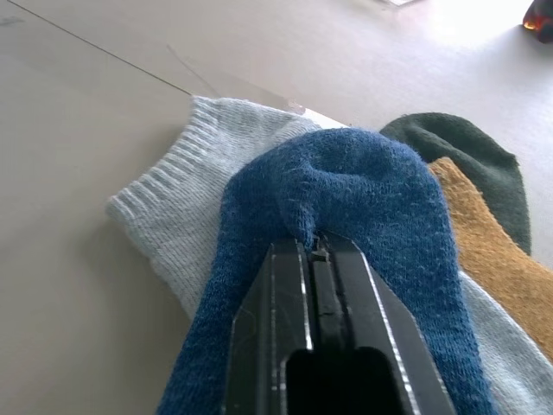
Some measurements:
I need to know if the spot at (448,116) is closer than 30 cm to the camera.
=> yes
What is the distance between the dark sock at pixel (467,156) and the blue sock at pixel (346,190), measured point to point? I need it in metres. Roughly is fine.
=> 0.09 m
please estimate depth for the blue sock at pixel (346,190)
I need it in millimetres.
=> 102 mm
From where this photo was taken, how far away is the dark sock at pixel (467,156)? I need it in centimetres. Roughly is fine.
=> 16 cm
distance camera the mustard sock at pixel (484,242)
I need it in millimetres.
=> 127 mm
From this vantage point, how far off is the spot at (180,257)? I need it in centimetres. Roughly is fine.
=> 11 cm
